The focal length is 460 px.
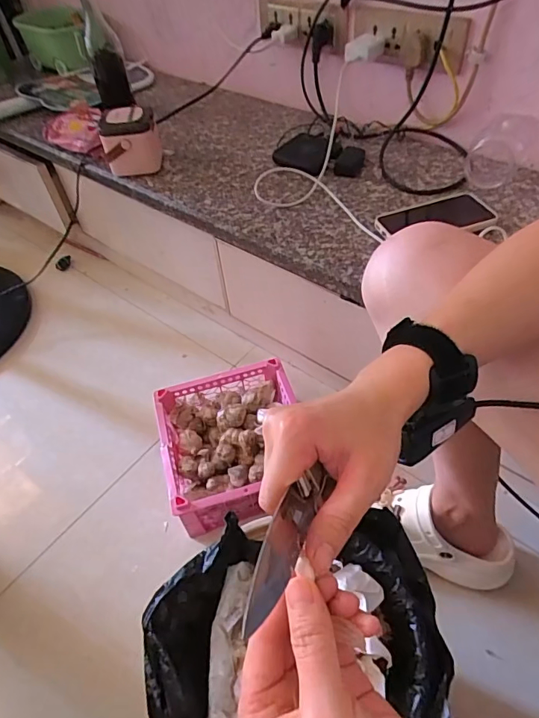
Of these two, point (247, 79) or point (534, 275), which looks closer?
point (534, 275)

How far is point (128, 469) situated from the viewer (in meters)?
0.796

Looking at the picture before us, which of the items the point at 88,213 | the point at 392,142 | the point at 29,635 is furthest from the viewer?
the point at 88,213

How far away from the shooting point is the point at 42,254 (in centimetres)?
125.9

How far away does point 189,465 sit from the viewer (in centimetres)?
69.7

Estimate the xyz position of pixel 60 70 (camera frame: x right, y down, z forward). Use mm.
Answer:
(-544, -752, 1190)

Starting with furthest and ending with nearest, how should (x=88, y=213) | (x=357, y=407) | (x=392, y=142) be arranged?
1. (x=88, y=213)
2. (x=392, y=142)
3. (x=357, y=407)

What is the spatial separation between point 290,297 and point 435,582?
0.471 metres

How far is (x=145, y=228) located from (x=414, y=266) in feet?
2.149

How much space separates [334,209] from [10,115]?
0.821m

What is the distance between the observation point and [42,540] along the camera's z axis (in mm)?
733

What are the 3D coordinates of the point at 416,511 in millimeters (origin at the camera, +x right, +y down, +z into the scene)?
(193, 200, 598)

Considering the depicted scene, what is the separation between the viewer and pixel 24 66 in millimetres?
1491

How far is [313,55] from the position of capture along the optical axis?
33.61 inches

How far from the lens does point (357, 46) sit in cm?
75.3

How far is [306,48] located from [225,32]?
167mm

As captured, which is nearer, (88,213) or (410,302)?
(410,302)

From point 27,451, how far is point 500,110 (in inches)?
39.79

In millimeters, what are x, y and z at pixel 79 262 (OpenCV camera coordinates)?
(-505, -257, 1214)

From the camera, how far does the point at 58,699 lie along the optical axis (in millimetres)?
585

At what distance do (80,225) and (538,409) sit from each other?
1.071 meters

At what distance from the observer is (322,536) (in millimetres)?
224
